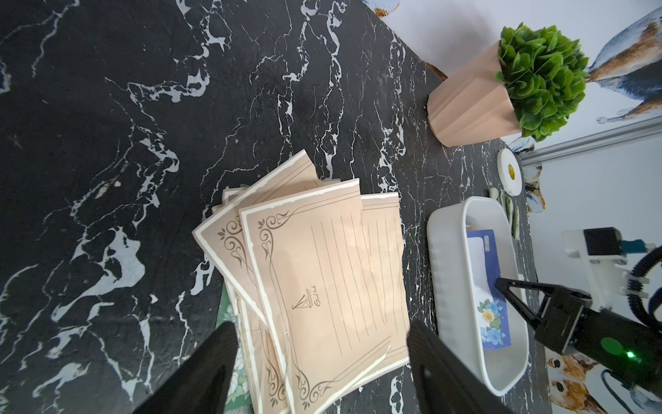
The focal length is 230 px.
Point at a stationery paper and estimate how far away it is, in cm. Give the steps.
Pixel: (304, 230)
Endpoints: (298, 194), (342, 394)
Apparent span = √((342 − 298)² + (394 − 194)²) = 205 px
Physical span ≈ 18.6 cm
Depth = focal length × physical span / apparent span = 230 × 18.6 / 205 = 20.9 cm
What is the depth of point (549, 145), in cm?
68.9
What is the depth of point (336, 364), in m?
0.222
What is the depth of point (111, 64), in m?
0.172
